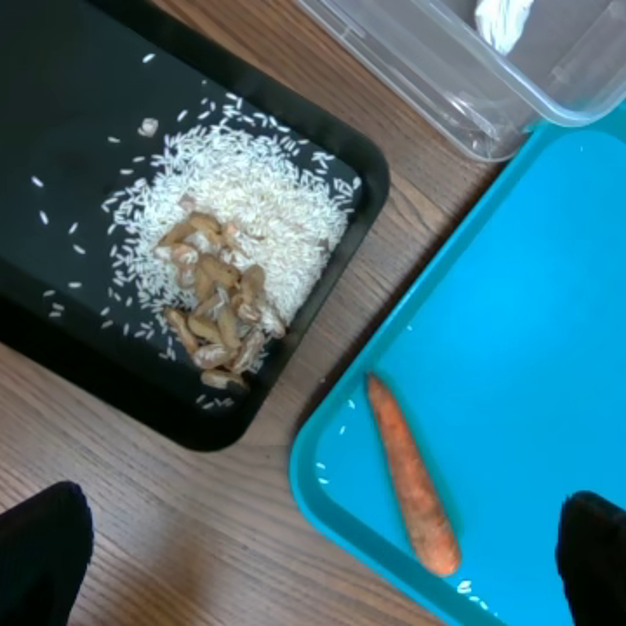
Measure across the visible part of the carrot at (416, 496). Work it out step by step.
Physical size ≈ 12.4 cm
Opposite edges: (369, 374), (446, 574)
Size in the image = √((446 − 369)² + (574 − 374)²) = 214 px
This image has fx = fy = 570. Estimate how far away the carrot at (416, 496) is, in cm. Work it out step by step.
Distance from the camera = focal length × physical size ÷ size in the image = 570 × 12.4 ÷ 214 = 33.0 cm
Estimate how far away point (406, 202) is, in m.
0.328
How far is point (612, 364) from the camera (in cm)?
34.0
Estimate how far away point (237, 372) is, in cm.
32.8
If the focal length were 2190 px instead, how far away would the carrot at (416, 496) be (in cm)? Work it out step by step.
Distance from the camera = focal length × physical size ÷ size in the image = 2190 × 12.4 ÷ 214 = 126.9 cm
